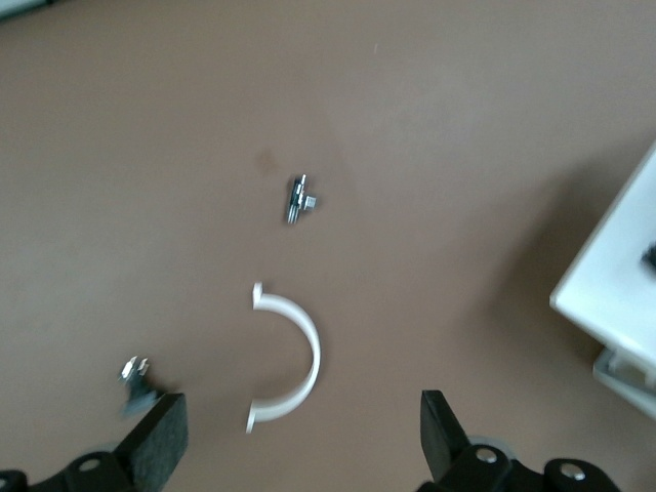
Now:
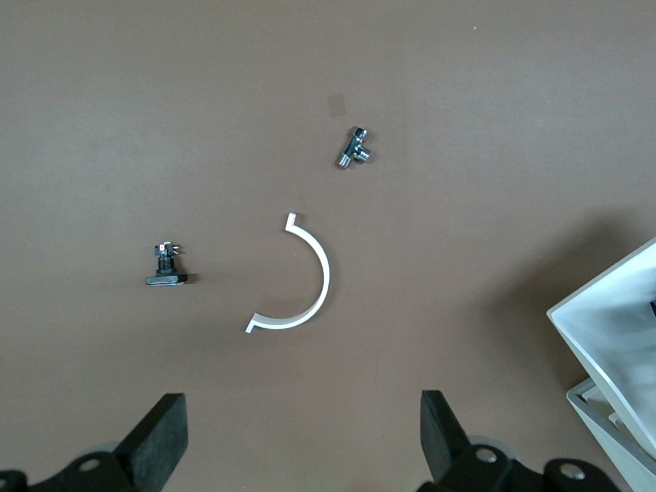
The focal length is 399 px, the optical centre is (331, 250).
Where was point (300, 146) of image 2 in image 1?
[242, 213]
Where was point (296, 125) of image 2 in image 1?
[231, 194]
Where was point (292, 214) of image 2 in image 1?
[257, 285]
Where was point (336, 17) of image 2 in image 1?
[237, 77]
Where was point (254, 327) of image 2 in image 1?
[255, 419]
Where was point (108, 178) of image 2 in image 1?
[44, 314]
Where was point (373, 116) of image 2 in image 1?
[306, 161]
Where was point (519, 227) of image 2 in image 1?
[486, 222]
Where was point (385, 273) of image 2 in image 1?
[373, 313]
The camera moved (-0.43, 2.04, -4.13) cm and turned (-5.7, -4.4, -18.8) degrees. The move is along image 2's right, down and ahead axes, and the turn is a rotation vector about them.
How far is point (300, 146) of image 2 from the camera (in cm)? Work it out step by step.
Same point in image 1: (242, 213)
Lens distortion: small
Without the rotation = (242, 213) rotated by (5.7, 4.4, 18.8) degrees = (295, 152)
Shift in y = 152 − 146 = 6 px, too small to triangulate
Depth by eye ≈ 57.0 cm
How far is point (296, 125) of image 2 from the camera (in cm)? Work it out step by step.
Same point in image 1: (231, 194)
Lens distortion: small
Without the rotation = (231, 194) rotated by (5.7, 4.4, 18.8) degrees = (291, 130)
Shift in x = 291 − 296 = -5 px, too small to triangulate
Depth by eye ≈ 56.5 cm
